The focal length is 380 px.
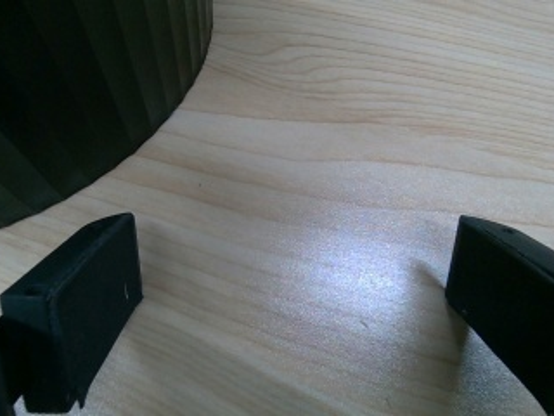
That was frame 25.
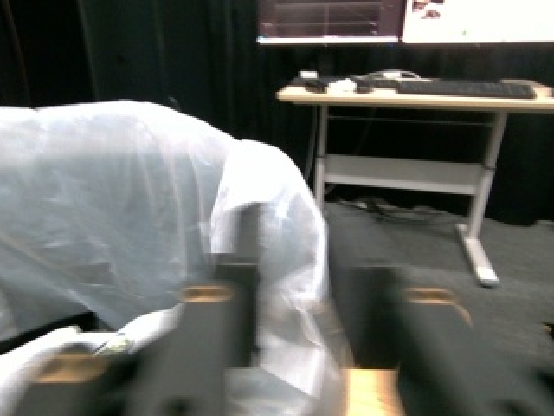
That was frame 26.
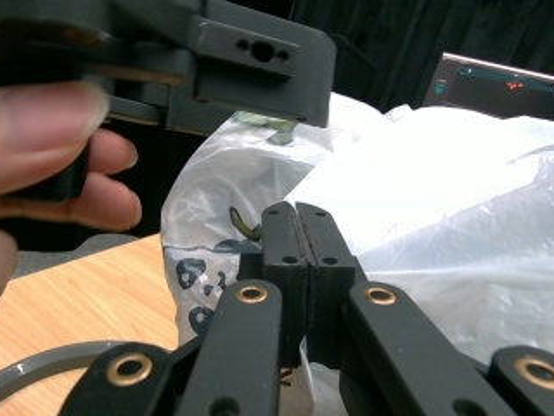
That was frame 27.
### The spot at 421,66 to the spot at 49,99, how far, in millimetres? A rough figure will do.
about 2112mm

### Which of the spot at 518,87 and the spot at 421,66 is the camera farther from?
the spot at 421,66

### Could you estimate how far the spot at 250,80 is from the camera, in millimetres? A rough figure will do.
about 77mm

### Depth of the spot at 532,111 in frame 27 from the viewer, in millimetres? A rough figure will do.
about 1535mm

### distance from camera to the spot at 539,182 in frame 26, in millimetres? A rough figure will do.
about 1852mm

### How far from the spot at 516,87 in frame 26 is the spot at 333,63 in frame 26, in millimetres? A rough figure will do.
about 761mm

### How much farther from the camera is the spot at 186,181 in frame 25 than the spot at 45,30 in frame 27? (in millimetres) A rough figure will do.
51mm

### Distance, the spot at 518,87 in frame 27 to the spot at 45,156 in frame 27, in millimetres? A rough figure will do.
about 1842mm

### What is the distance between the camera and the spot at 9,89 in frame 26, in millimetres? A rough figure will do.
about 1236mm

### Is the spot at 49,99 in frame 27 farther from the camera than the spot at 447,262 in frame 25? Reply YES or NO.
NO

